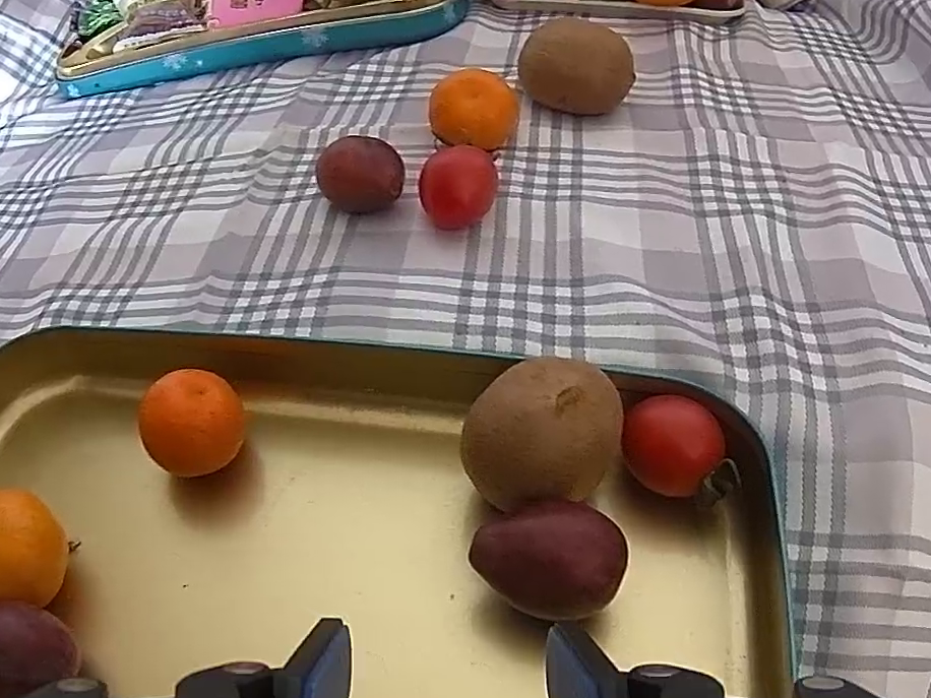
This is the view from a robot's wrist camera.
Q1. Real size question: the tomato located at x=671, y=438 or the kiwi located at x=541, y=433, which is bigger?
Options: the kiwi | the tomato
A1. the kiwi

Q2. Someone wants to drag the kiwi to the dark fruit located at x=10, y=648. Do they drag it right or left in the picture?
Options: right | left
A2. left

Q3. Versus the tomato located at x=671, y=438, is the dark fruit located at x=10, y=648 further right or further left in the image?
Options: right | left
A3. left

